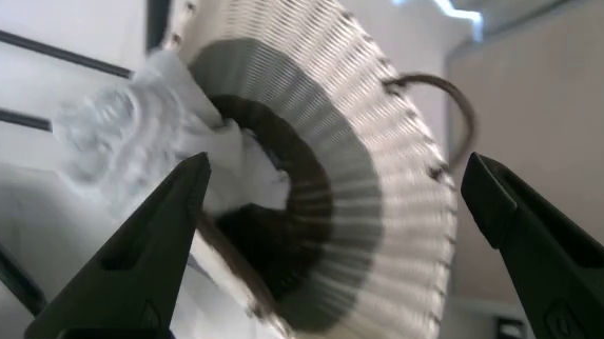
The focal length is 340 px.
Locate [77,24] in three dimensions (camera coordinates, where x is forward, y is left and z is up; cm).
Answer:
(69.4, 45.0, 29.1)

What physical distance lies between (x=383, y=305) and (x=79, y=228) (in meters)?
0.563

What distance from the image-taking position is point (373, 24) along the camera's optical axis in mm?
1031

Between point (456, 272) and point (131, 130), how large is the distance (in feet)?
3.313

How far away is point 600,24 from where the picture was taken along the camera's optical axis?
79.2 centimetres

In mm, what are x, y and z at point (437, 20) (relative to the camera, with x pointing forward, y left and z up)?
(1159, -467, 512)

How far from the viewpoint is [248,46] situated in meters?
0.531

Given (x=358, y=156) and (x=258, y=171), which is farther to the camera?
(x=258, y=171)

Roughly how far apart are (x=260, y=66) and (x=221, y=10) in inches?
5.54

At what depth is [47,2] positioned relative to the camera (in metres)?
0.678

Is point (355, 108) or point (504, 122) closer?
point (355, 108)

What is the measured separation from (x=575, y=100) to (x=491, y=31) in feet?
1.678

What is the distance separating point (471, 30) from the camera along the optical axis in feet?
4.006

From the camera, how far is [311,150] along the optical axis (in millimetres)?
677

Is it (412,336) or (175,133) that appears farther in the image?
(412,336)

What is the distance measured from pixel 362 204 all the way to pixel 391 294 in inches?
6.82

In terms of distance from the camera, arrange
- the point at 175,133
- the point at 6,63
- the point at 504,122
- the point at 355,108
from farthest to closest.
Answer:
1. the point at 504,122
2. the point at 6,63
3. the point at 355,108
4. the point at 175,133

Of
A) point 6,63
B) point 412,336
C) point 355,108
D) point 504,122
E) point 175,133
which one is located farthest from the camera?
point 504,122

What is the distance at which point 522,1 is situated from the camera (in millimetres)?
1084

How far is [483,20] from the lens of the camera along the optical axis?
3.939 feet

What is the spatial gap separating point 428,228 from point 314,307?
244 mm

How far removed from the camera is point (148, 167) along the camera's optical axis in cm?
24.1

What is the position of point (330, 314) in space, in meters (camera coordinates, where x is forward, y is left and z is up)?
(0.542, -0.046, -0.232)
